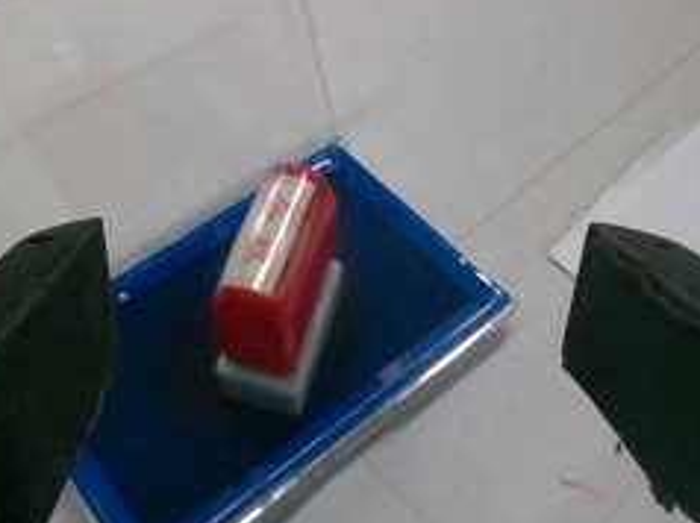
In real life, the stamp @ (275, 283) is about 6.5 cm long.
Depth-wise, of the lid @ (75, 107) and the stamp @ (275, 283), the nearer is the stamp.
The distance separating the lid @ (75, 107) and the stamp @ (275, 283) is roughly 10.7 cm.
